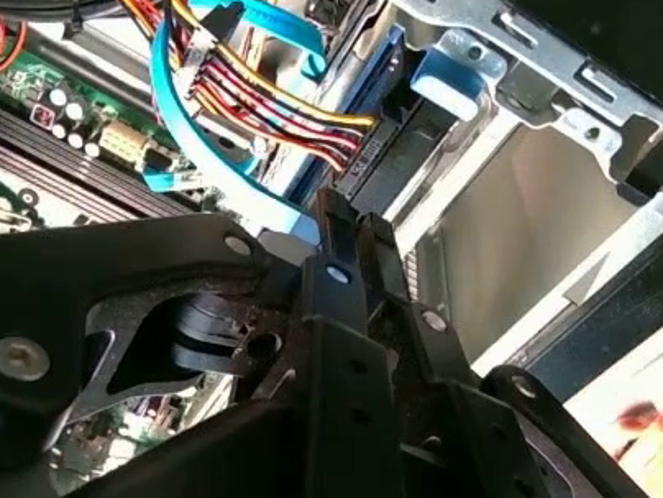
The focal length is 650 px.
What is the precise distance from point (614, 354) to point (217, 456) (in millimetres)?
141

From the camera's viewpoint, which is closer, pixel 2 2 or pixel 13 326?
pixel 13 326

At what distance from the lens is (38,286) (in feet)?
0.27

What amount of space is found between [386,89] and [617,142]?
0.06m

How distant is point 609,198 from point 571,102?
59 mm

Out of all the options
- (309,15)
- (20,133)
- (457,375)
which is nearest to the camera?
(457,375)

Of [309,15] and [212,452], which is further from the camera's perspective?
[309,15]

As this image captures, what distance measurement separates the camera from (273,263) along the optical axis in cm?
12.0

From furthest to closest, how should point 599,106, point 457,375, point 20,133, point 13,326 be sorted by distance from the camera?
point 20,133, point 599,106, point 457,375, point 13,326

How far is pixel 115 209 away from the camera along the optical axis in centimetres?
35.7

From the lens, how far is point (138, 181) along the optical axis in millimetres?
342

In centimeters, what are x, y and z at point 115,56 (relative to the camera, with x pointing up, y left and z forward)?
(9.5, 10.8, 32.4)

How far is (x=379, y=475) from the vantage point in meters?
0.07

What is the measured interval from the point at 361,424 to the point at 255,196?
81 millimetres

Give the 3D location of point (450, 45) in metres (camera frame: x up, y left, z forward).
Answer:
(0.047, -0.028, 0.156)

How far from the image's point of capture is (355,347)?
3.86 inches

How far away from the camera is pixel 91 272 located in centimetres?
9.0

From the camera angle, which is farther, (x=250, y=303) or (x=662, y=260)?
(x=662, y=260)

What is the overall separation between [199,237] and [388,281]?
0.141 ft

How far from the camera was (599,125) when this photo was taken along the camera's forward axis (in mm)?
163

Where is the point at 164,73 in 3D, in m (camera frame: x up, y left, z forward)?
(0.042, 0.040, 0.156)

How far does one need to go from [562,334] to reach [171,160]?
222mm

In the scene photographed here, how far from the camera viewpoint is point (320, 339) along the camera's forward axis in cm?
9.5
